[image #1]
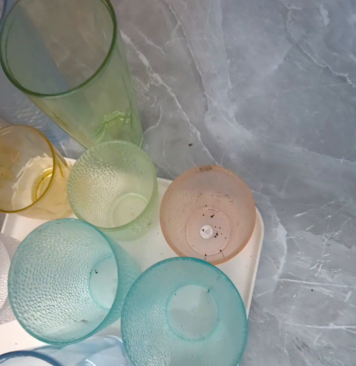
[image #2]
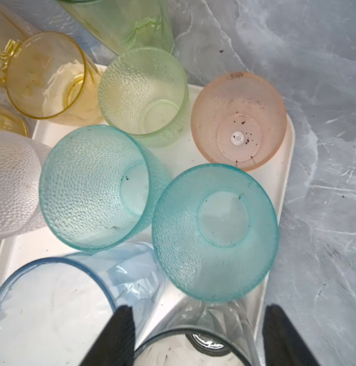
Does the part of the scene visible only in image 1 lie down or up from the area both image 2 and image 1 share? up
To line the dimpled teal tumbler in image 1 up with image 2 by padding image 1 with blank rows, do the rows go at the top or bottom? bottom
